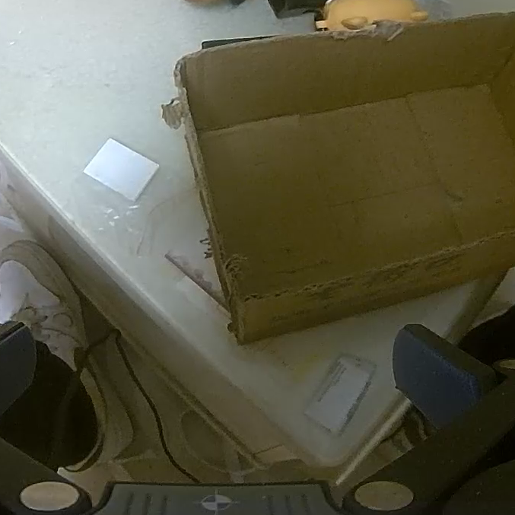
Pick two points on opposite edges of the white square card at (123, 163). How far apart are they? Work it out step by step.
Actual size ≈ 2.9 cm
Edges: (109, 189), (132, 149)
Size in the image = √((132 - 109)² + (189 - 149)²) = 46 px
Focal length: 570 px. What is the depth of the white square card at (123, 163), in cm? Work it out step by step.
Distance from the camera = focal length · actual size / size in the image = 570 · 2.9 / 46 = 35.9 cm
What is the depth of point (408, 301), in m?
0.303
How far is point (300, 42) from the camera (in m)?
0.291
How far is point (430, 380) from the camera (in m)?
0.110
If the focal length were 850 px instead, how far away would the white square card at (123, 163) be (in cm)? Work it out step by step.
Distance from the camera = focal length · actual size / size in the image = 850 · 2.9 / 46 = 53.6 cm
